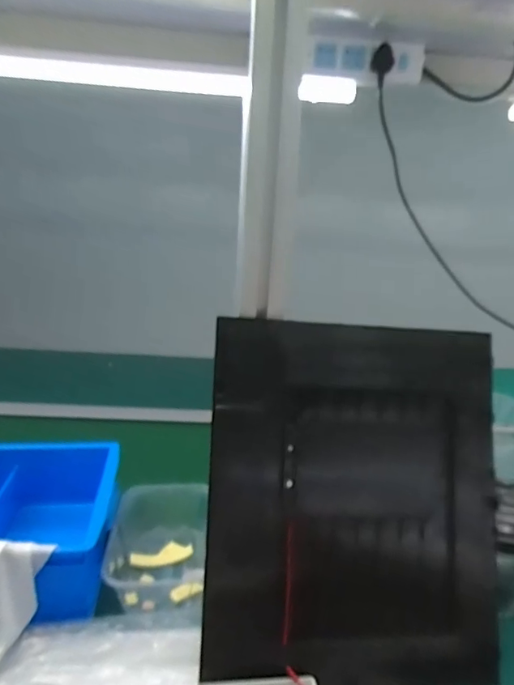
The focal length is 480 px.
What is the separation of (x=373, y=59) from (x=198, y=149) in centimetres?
41.6

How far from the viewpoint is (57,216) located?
814 mm

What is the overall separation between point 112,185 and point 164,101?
0.627 ft

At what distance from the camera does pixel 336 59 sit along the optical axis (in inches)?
28.43

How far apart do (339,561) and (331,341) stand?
7.22 inches

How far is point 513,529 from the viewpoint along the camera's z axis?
1.608 feet

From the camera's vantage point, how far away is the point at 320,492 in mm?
399

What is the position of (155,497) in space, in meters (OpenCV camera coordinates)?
(-0.127, 0.195, 0.599)

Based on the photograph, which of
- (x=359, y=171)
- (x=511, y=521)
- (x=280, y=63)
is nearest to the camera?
(x=280, y=63)

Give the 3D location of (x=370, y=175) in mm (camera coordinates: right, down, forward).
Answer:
(210, -311, 889)

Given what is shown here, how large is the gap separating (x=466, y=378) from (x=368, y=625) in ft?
0.736

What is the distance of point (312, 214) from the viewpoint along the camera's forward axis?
0.875 m

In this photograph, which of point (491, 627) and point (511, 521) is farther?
point (511, 521)

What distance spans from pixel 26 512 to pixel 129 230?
0.582m

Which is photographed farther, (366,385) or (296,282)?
(296,282)

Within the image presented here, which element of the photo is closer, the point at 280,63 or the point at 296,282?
the point at 280,63

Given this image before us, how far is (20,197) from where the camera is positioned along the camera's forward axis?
2.215 feet

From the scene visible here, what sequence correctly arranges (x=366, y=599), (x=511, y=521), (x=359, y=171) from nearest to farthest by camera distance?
(x=366, y=599), (x=511, y=521), (x=359, y=171)

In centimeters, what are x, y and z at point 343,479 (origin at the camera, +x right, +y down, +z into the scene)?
(7.3, 11.6, 40.4)

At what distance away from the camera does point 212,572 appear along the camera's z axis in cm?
39.0

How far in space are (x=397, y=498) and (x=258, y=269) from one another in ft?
0.750

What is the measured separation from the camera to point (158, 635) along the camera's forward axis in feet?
1.416

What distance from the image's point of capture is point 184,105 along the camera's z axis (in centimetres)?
96.5
